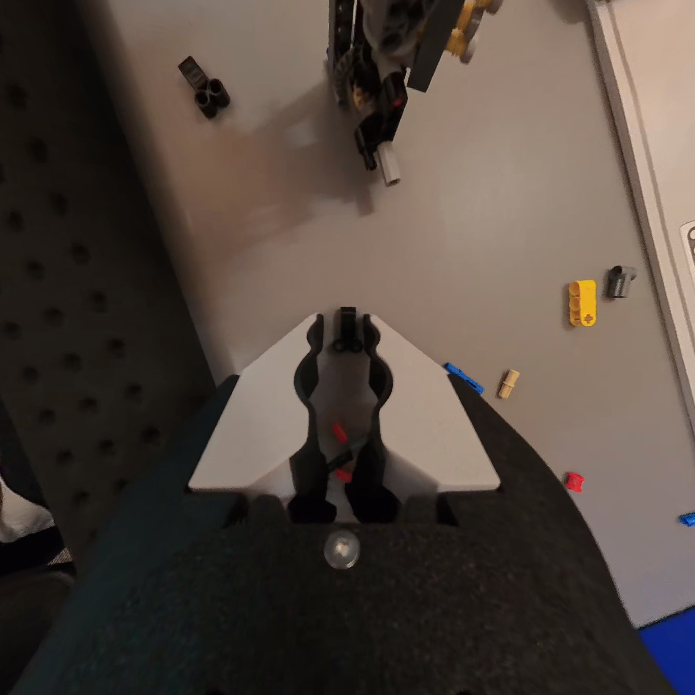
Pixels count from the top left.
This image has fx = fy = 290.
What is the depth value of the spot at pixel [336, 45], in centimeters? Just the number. 11.9
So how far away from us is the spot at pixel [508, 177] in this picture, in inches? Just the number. 5.8
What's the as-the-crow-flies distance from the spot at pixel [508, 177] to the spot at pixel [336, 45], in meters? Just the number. 0.098
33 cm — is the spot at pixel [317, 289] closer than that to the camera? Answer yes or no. Yes
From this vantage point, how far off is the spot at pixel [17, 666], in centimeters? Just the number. 19.4
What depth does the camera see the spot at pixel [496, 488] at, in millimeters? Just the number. 63
